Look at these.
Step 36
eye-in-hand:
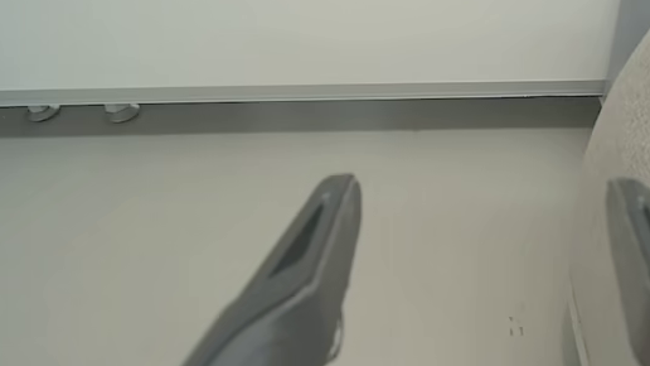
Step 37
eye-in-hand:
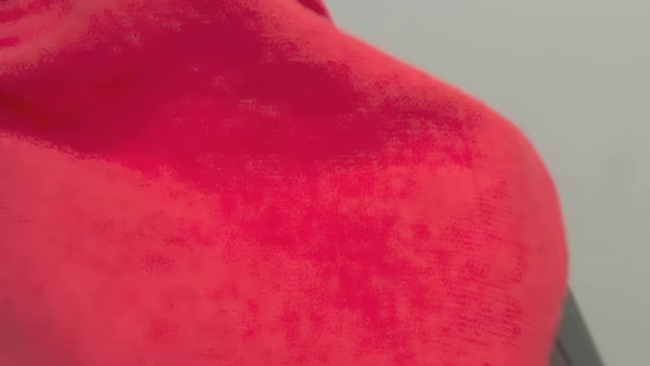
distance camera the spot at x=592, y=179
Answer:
~60.1 centimetres
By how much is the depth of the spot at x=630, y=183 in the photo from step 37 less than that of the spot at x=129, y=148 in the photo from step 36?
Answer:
17.7 centimetres
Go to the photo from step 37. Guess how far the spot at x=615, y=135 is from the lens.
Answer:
~57.3 centimetres
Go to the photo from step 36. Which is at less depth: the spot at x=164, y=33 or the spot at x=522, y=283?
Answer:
The spot at x=522, y=283
